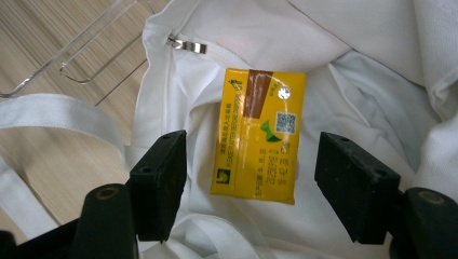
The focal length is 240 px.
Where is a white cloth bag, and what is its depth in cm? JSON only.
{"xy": [378, 81], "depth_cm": 19.4}
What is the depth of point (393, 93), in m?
0.188
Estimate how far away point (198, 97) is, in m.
0.190
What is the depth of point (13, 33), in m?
0.250
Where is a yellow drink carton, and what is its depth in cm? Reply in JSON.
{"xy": [259, 134], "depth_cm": 11.1}
